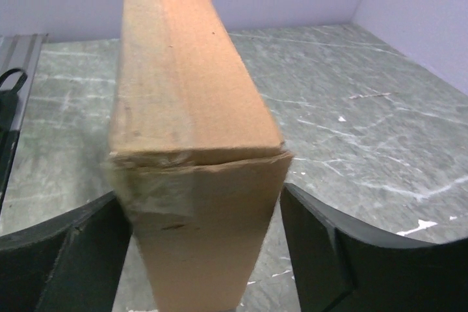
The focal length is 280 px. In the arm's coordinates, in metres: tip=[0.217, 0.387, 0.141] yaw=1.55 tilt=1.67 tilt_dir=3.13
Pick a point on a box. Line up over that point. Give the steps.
Box: at (197, 165)
Where the gripper would land: (210, 190)
Offset right in the image ~ -0.004 m
Offset up in the image ~ -0.028 m (measured parallel to the ground, though from here the point appears above the landing spot)
Image right, in the arm's axes = (cos(yaw), sin(yaw)) = (cos(1.55), sin(1.55)) = (0.021, 1.000)
Image up, in the arm's axes = (-sin(yaw), cos(yaw)) = (-1.000, 0.021)
Move = offset right * image right + offset up * image up = -0.004 * (0.021, 1.000) + (-0.028) * (-1.000, 0.021) = (0.028, -0.005) m
Target = tip + move = (0.217, 0.387) + (0.028, -0.005) = (0.245, 0.382) m
Distance to move = sqrt(0.028**2 + (-0.005)**2) = 0.028 m
Lined up already (within 0.02 m)? 0.028 >= 0.02, so no
